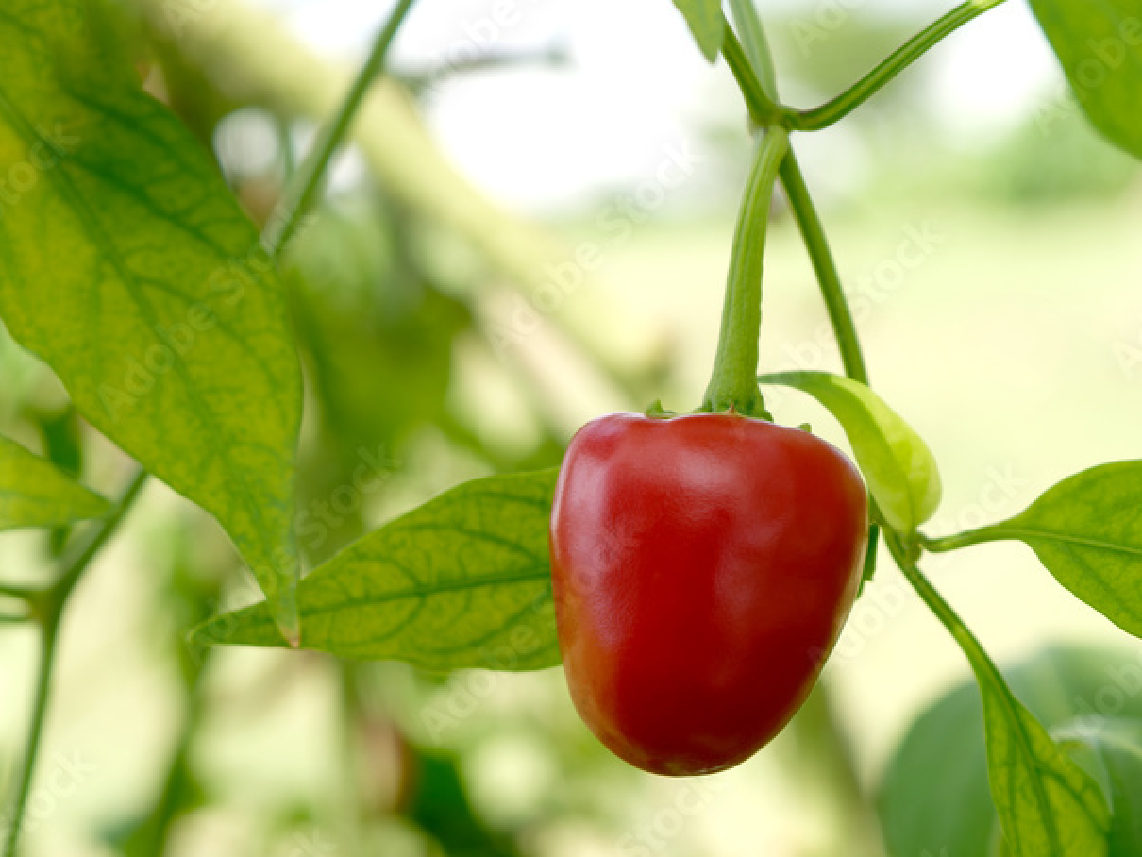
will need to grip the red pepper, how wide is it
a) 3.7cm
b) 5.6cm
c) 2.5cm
c)
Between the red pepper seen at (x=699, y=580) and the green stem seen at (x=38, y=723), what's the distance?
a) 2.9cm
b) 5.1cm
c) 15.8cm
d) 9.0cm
d)
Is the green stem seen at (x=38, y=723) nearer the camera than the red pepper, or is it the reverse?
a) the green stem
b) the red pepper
b)
